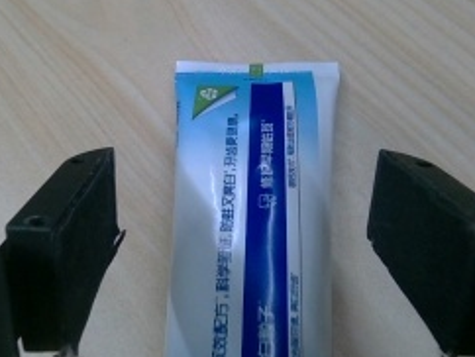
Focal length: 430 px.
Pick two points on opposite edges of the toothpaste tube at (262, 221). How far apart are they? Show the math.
Real size ≈ 4.2 cm
Endpoints: (175, 219), (326, 223)
Apparent size = √((326 − 175)² + (223 − 219)²) = 151 px
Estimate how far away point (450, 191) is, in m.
0.077
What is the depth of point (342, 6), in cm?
16.9
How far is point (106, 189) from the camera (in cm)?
9.3
